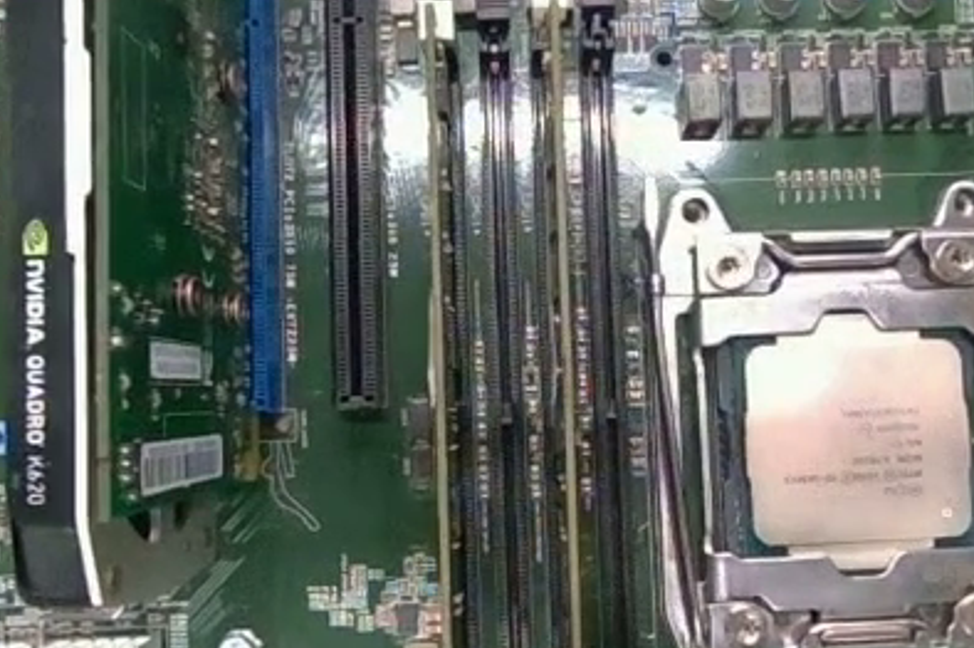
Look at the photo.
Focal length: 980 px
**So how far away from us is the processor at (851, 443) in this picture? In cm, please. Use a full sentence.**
Seen from the camera, the processor at (851, 443) lies at a depth of 18.9 centimeters.

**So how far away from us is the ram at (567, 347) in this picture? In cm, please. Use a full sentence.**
Seen from the camera, the ram at (567, 347) lies at a depth of 19.5 centimeters.

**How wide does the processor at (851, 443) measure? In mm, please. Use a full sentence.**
For the processor at (851, 443), the width is 44 millimeters.

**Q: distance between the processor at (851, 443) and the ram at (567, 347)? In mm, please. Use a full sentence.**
The direct distance between the processor at (851, 443) and the ram at (567, 347) works out to 58 millimeters.

